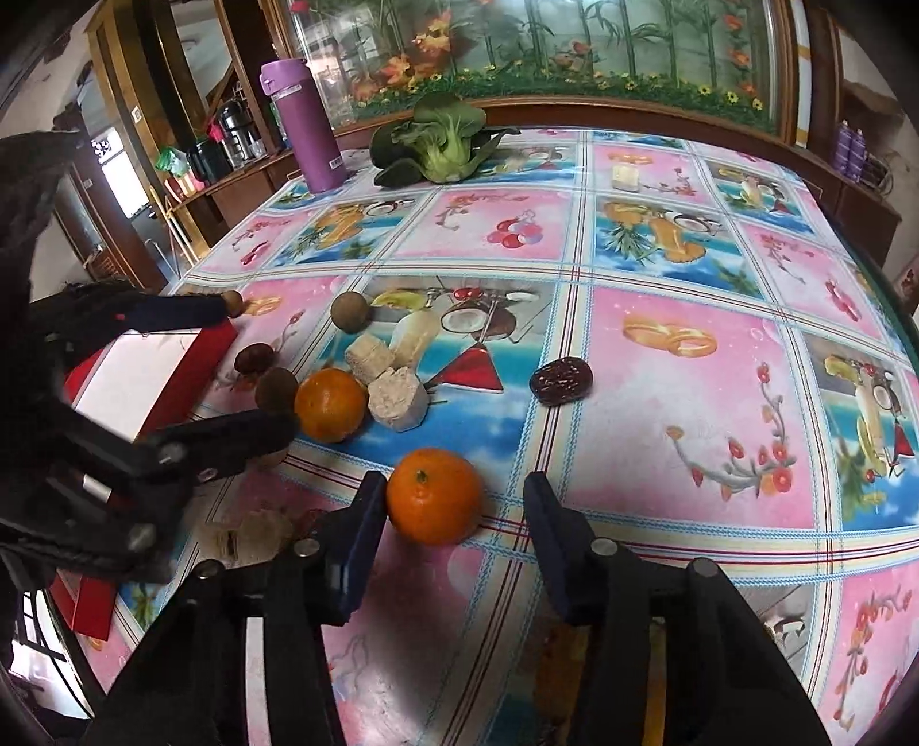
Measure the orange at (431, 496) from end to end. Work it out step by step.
Actual size ~ 3.1 cm
Edges: (386, 496), (483, 496)
Apparent size = 483 - 386 = 97 px
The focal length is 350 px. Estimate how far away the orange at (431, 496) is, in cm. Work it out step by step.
Depth = focal length * actual size / apparent size = 350 * 3.1 / 97 = 11.2 cm
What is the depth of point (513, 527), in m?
0.119
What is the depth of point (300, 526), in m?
0.133
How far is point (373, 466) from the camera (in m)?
0.146
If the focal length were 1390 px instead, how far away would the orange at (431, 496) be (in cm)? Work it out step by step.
Depth = focal length * actual size / apparent size = 1390 * 3.1 / 97 = 44.4 cm
